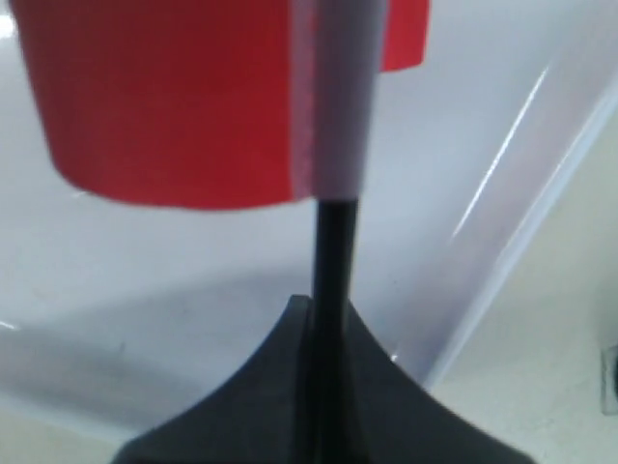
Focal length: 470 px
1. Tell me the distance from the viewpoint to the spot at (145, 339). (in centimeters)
Around 14.1 centimeters.
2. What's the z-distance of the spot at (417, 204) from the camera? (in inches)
Around 5.8 inches.
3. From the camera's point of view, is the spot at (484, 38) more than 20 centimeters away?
No.
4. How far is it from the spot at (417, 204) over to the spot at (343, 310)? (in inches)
Around 2.1 inches.
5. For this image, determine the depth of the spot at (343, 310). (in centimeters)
Around 10.8 centimeters.
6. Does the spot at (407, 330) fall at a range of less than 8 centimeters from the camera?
No.
